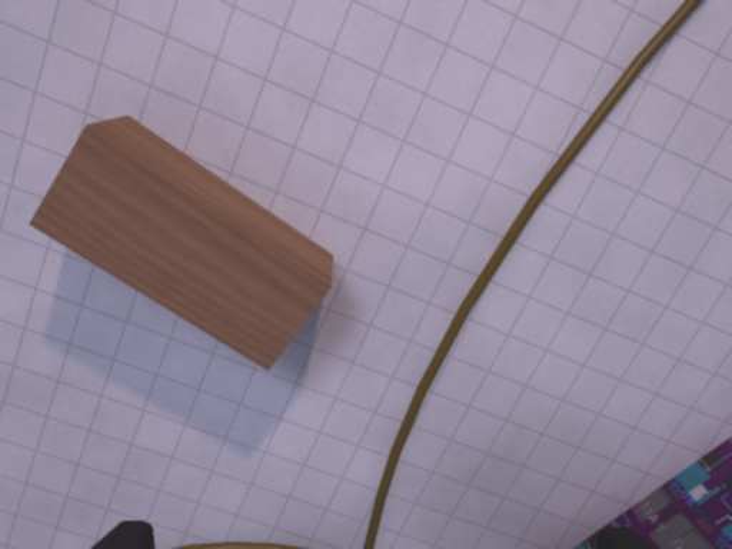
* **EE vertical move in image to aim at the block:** up
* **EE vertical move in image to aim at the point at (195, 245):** up
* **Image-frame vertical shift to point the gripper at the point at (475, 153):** up
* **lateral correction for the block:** left
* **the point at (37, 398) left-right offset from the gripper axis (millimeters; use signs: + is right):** -115
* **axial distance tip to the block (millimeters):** 66
